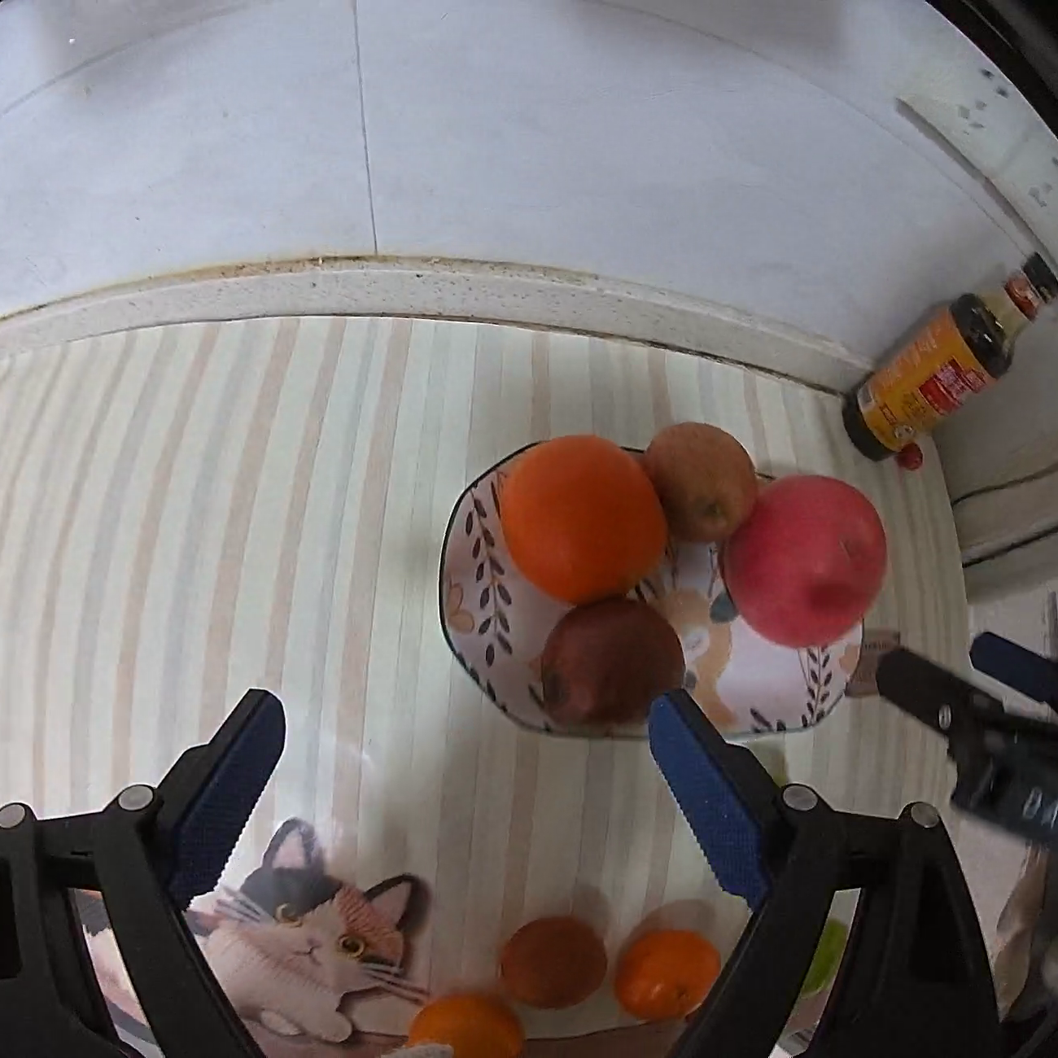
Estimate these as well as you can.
(1) Someone wants to drag the orange near <584, 531> to the plate near <752, 684>. Do they drag it right or left in the picture?
Solution: right
(2) Is the width of the orange near <584, 531> shorter than 0.03 m? Return a boolean.
Solution: false
(3) Pretend the robot grabs the orange near <584, 531> and brings it to the big red apple near <806, 560>. Does the gripper carry it left or right in the frame?
Solution: right
